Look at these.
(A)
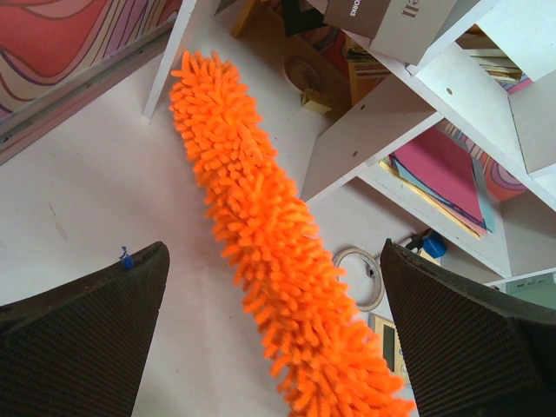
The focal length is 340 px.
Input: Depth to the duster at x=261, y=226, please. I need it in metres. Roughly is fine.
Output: 0.30 metres
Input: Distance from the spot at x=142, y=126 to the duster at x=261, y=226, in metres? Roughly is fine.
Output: 0.23 metres
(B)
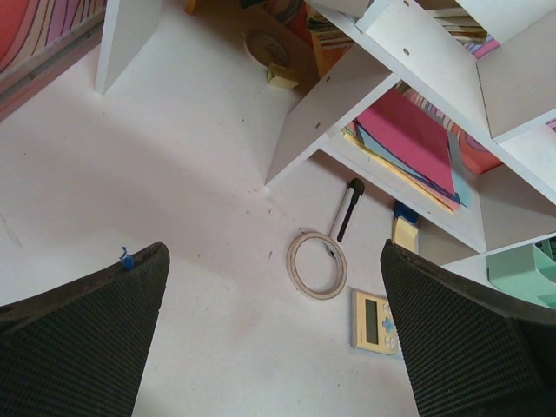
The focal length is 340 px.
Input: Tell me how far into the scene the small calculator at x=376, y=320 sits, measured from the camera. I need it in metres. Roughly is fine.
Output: 0.48 metres
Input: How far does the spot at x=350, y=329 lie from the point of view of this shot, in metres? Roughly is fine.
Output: 0.47 metres
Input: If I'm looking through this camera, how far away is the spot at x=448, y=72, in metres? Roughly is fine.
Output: 0.35 metres
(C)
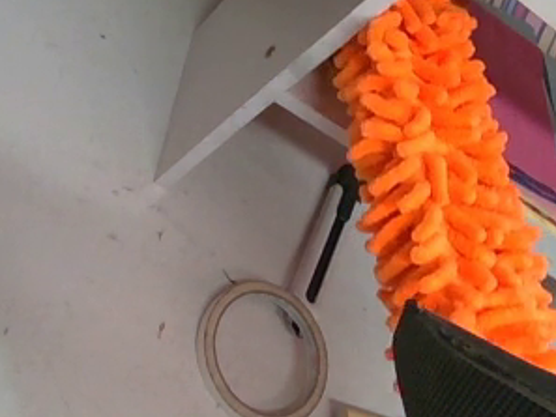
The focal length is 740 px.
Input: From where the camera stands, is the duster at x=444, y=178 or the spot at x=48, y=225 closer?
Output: the duster at x=444, y=178
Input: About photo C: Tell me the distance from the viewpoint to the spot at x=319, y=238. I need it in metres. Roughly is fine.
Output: 0.55 metres
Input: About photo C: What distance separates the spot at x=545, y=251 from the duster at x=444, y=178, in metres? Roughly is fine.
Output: 0.22 metres
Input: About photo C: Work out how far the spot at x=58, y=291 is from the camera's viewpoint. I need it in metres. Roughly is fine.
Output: 0.40 metres
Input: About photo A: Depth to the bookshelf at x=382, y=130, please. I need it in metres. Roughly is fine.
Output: 0.40 metres
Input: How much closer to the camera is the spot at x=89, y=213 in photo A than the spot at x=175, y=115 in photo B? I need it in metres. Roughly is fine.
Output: 0.10 metres
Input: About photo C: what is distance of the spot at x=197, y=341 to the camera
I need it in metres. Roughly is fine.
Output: 0.45 metres
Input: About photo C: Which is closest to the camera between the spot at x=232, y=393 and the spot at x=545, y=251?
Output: the spot at x=232, y=393
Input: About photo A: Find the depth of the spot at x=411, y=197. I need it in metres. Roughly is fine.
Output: 0.45 metres
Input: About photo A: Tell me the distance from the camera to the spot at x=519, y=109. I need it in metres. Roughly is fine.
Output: 0.42 metres
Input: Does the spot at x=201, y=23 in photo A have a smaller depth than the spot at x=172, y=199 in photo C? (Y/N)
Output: Y
